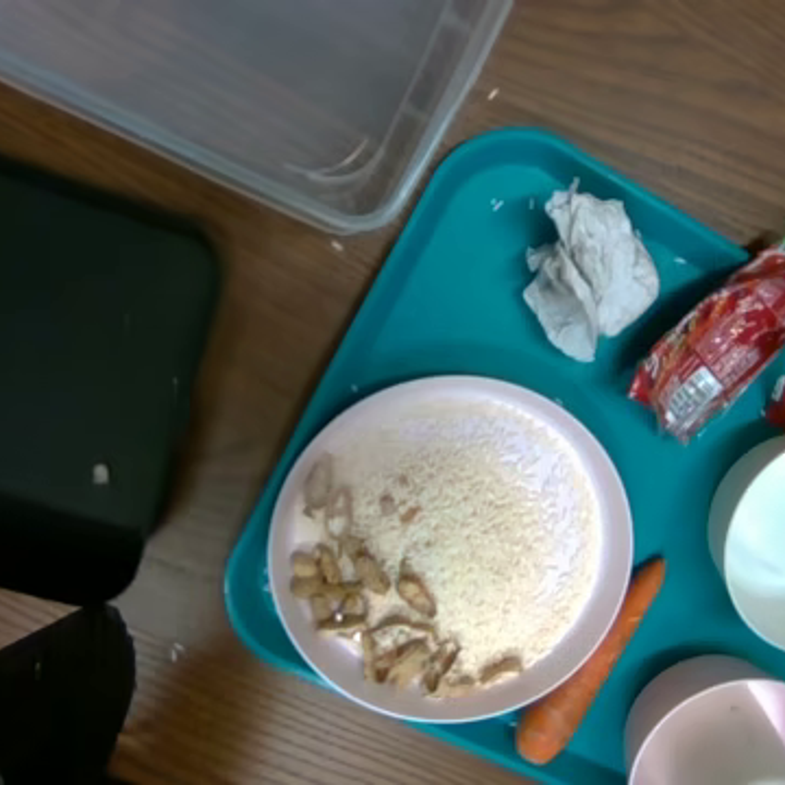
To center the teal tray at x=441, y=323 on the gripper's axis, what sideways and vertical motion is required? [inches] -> Left 0.6 in and down 2.1 in.
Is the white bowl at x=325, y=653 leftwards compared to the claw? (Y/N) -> Y.
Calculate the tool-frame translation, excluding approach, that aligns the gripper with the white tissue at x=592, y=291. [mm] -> Right 56 mm and down 30 mm.
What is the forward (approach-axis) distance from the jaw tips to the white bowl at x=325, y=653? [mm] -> 198 mm.
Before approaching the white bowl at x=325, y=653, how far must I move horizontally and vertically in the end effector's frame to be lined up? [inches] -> Left 2.9 in and down 8.2 in.
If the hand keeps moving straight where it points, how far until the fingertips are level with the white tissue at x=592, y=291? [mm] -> 246 mm.
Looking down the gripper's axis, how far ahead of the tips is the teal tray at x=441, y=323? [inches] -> 10.6 in.
